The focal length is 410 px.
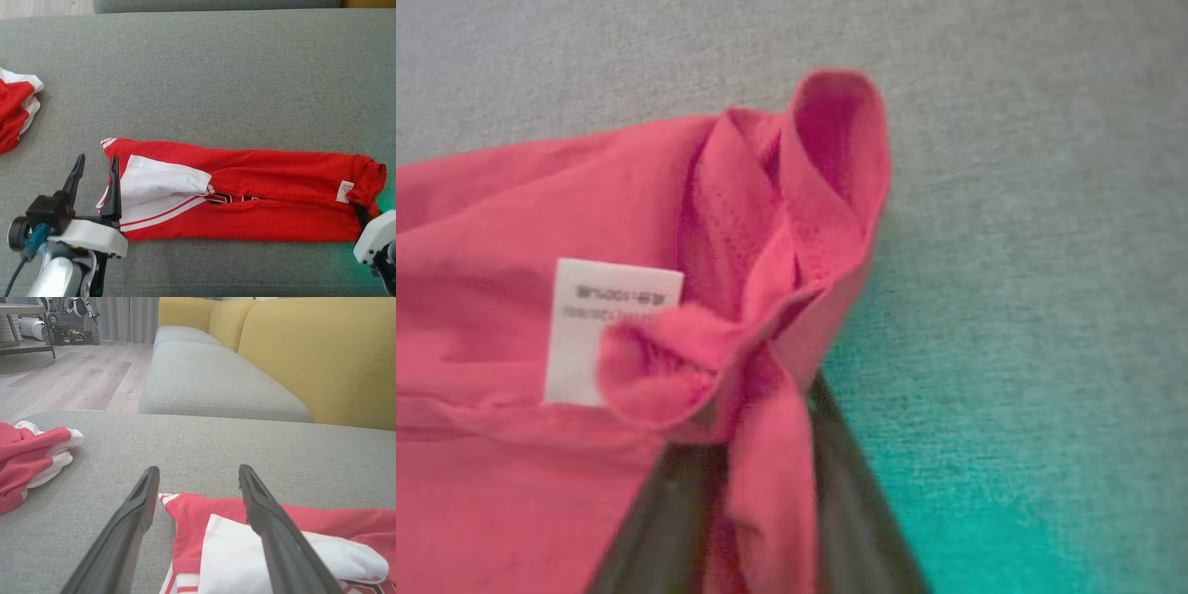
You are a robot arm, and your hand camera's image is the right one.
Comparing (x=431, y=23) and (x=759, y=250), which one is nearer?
(x=759, y=250)

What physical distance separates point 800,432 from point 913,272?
0.053 metres

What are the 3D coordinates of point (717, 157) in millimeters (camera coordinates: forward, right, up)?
(105, -19, 36)

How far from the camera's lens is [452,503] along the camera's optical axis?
0.092 m

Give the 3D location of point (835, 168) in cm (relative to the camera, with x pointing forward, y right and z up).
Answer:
(9.5, 1.0, 2.9)

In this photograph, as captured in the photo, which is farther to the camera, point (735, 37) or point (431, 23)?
point (431, 23)

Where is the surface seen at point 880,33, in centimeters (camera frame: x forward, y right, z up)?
(12.9, 2.6, 7.9)

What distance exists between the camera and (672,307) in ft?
0.292

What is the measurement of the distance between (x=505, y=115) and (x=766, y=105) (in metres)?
0.098

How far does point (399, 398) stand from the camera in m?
0.091

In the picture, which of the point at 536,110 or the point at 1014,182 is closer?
the point at 1014,182

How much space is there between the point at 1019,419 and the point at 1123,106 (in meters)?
0.084

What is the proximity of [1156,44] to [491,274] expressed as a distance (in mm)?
184

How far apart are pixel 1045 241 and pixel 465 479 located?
157mm

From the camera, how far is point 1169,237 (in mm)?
99

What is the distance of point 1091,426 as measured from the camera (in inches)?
3.52

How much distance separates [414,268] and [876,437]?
0.125 m

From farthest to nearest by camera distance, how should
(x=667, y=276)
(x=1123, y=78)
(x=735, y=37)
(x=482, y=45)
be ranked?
(x=482, y=45) → (x=735, y=37) → (x=1123, y=78) → (x=667, y=276)

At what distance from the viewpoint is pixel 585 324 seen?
8.3 cm

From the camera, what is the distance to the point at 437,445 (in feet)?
0.312

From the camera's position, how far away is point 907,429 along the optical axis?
3.68 inches

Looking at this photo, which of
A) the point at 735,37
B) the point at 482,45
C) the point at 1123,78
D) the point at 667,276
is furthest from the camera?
the point at 482,45

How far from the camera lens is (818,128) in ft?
0.308
